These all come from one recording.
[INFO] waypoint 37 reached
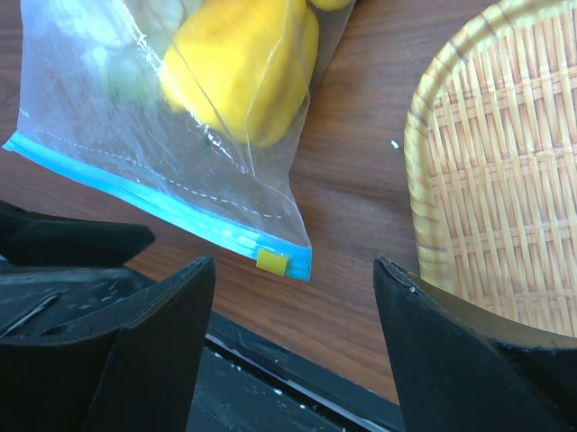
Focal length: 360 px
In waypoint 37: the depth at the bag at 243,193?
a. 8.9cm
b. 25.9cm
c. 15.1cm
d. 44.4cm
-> c
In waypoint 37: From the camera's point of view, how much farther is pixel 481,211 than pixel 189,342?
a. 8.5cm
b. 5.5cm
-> b
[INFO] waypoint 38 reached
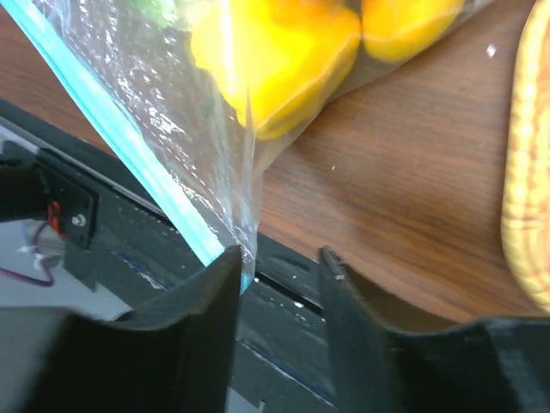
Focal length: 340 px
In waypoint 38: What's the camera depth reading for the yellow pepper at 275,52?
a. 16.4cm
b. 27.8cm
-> a
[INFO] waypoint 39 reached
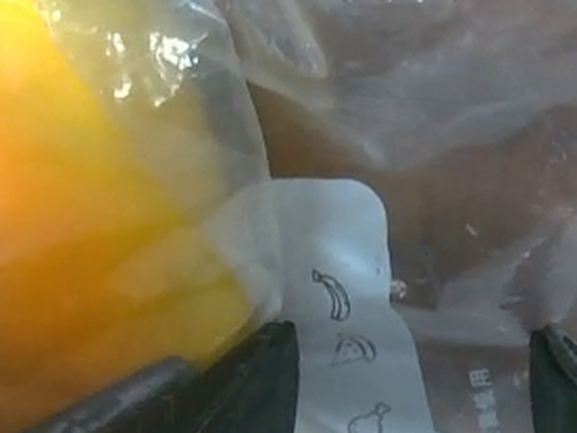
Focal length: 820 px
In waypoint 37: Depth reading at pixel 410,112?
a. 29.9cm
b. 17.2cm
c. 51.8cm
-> b
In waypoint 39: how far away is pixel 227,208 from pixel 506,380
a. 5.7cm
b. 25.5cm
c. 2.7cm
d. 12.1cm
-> a
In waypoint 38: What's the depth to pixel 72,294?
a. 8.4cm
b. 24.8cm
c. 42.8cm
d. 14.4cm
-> c
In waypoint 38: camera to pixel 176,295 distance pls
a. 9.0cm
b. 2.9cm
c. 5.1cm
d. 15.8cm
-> a
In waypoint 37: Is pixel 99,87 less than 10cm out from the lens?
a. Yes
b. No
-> b
